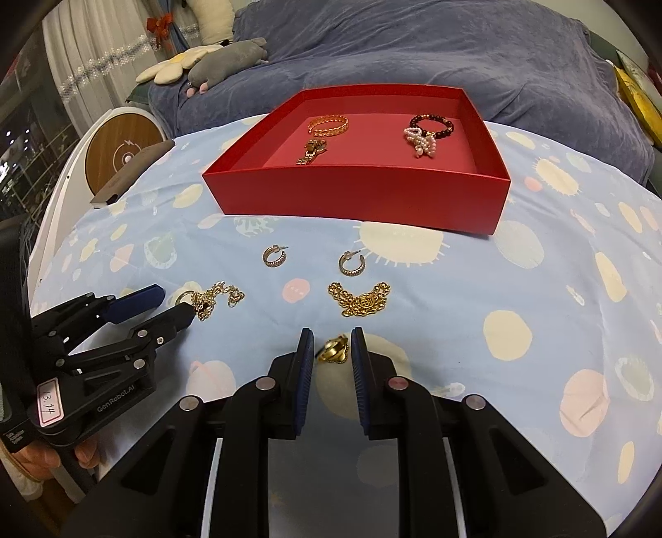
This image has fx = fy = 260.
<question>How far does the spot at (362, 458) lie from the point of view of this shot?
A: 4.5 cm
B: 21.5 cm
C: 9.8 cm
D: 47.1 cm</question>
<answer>C: 9.8 cm</answer>
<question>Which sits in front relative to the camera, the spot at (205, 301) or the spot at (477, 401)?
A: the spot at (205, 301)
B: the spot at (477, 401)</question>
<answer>B: the spot at (477, 401)</answer>
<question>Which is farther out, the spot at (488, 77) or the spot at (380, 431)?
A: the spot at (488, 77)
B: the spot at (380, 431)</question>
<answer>A: the spot at (488, 77)</answer>
